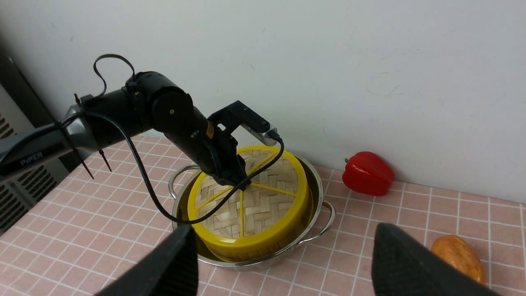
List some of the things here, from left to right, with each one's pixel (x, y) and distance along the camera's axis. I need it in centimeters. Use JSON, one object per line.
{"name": "silver metal pot", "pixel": [314, 181], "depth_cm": 68.1}
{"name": "red bell pepper", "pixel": [365, 172], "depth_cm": 68.3}

